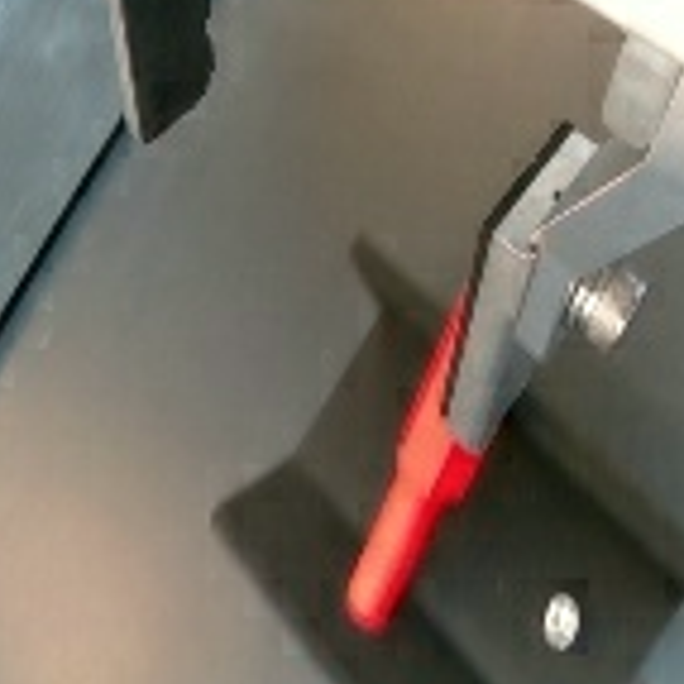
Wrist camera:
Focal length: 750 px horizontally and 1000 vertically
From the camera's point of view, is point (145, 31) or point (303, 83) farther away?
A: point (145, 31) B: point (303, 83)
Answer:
B
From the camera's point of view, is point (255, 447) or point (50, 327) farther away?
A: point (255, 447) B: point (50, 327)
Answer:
B
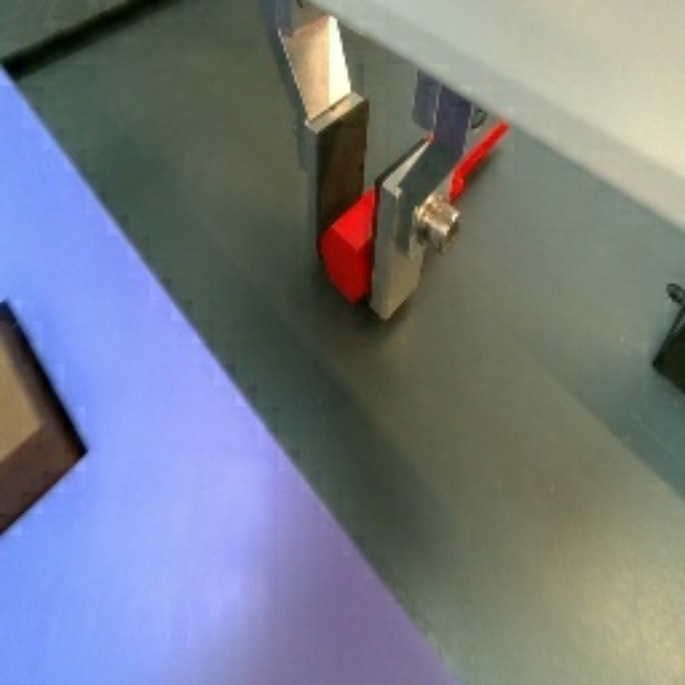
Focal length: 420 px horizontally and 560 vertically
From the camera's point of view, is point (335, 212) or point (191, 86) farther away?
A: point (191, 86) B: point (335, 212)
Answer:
A
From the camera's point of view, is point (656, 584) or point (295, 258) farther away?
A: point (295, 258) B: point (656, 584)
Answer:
A
